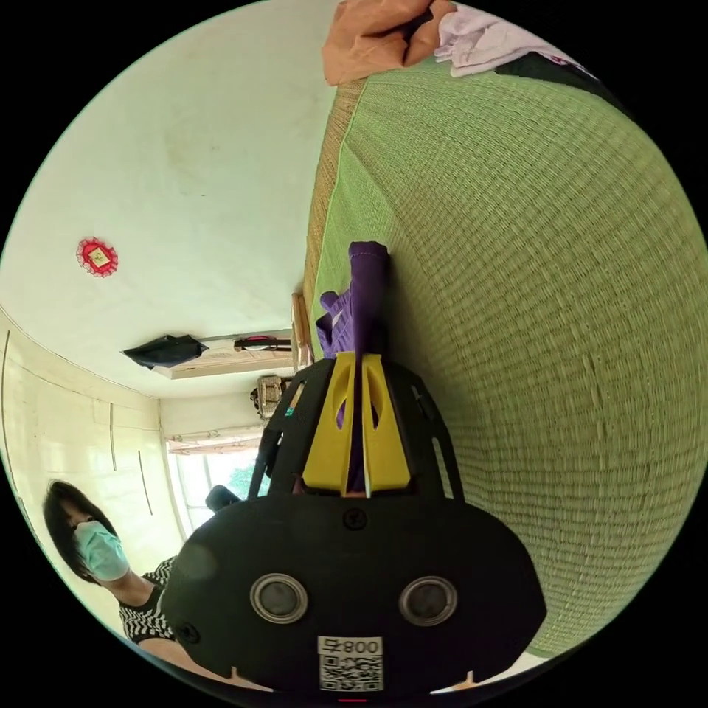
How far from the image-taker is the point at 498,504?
0.327ft

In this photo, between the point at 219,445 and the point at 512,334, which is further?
the point at 219,445

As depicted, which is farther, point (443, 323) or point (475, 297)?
point (443, 323)

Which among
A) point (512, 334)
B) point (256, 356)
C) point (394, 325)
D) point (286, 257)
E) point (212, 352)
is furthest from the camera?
point (256, 356)

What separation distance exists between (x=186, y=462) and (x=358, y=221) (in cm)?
423.4

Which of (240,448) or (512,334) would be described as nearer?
(512,334)

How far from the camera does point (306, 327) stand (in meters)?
1.028

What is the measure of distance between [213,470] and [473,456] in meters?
3.960

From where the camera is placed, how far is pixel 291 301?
1.181m

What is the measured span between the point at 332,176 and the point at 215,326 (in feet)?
4.153

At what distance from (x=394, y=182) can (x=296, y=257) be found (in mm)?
810

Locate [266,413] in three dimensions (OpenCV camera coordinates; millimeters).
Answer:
(-1133, 670, 2391)

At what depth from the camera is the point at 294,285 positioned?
1.046 metres

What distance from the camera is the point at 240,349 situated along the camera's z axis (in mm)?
1492

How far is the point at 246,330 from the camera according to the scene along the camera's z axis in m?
1.389

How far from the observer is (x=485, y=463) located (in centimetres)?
11.5

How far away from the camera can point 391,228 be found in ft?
0.633

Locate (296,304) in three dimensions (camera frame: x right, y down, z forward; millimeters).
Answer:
(-326, -300, 1067)

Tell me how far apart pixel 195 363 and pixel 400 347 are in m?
2.413

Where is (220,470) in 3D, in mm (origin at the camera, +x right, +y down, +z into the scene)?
(-2265, 1835, 2680)

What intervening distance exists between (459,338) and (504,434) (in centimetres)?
7.1

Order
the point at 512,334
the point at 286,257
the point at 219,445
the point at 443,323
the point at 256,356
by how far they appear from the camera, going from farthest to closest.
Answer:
the point at 219,445
the point at 256,356
the point at 286,257
the point at 443,323
the point at 512,334

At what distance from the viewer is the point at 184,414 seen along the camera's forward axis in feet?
8.520
